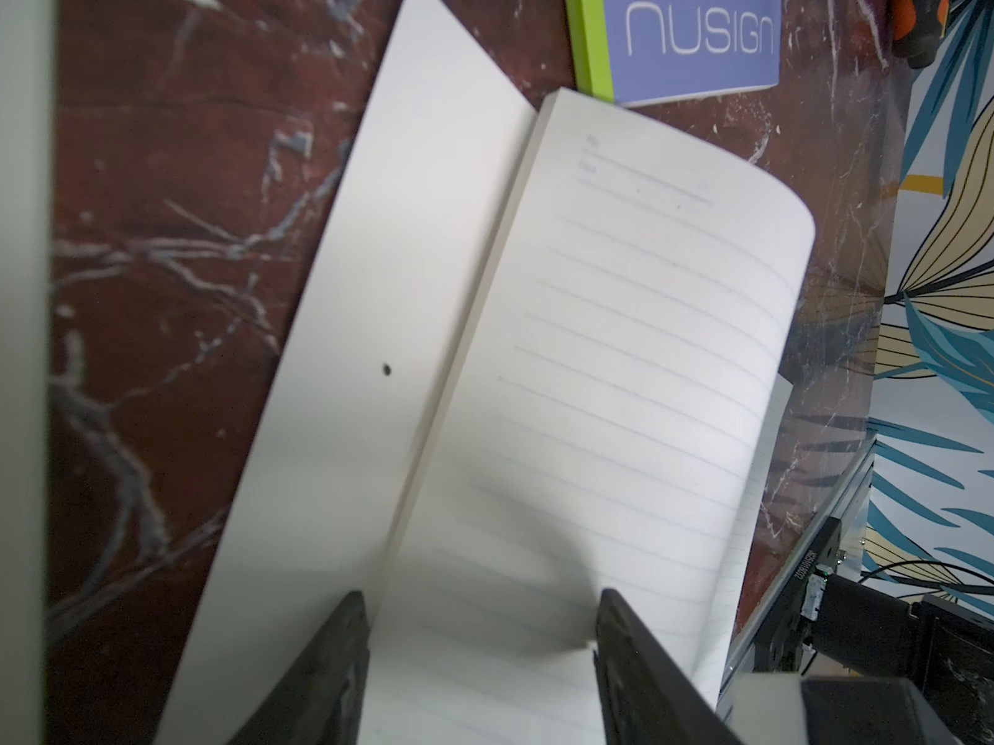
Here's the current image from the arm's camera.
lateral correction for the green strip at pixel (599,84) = right
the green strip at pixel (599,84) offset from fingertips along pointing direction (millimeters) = 79
